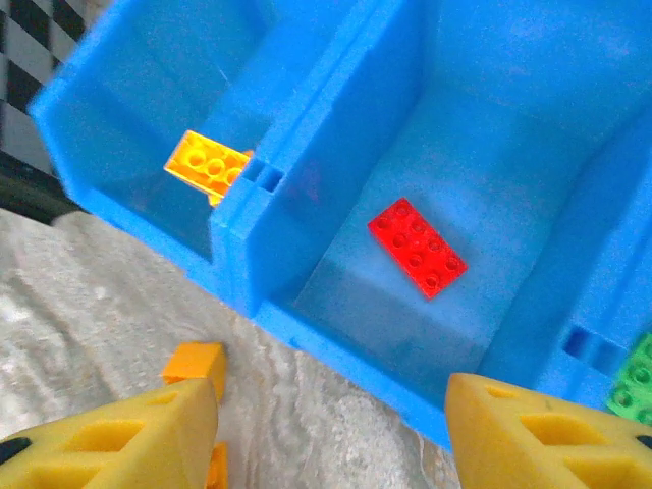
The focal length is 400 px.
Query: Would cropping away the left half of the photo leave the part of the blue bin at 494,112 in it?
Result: yes
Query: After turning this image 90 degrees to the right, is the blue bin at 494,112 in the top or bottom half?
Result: bottom
